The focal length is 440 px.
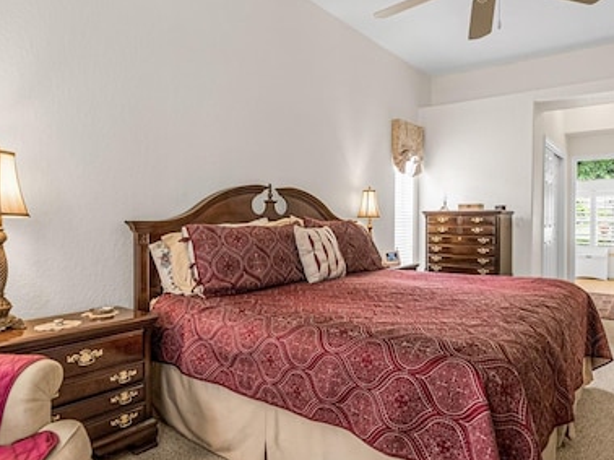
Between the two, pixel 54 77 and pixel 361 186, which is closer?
pixel 54 77

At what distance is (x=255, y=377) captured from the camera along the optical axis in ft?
6.40

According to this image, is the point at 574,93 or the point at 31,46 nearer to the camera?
the point at 31,46

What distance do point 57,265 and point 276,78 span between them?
6.96 ft

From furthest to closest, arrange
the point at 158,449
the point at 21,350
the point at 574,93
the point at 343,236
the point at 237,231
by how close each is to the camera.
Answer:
the point at 574,93 → the point at 343,236 → the point at 237,231 → the point at 158,449 → the point at 21,350

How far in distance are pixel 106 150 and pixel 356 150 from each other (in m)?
2.52

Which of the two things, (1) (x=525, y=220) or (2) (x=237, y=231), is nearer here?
(2) (x=237, y=231)

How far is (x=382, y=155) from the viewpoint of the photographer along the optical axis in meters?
4.94

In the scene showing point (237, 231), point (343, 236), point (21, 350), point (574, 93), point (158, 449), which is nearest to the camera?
point (21, 350)

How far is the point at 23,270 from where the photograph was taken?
2.40m

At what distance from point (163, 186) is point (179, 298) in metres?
0.80

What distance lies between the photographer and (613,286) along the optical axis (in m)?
7.09

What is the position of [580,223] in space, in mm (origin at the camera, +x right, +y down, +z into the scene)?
(5391, -128, 8085)

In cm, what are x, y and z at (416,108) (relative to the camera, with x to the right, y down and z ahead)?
(143, -156, 554)

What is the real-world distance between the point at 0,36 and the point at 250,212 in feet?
5.65

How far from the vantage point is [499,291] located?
243cm

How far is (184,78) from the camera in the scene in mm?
3064

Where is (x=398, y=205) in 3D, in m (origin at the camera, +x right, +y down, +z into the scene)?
(1.15, -0.30, 5.31)

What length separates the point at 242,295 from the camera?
8.44 feet

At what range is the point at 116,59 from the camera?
8.98 feet

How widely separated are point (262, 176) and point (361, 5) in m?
1.85

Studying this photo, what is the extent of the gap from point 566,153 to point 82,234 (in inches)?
282

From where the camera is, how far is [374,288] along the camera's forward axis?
270 cm
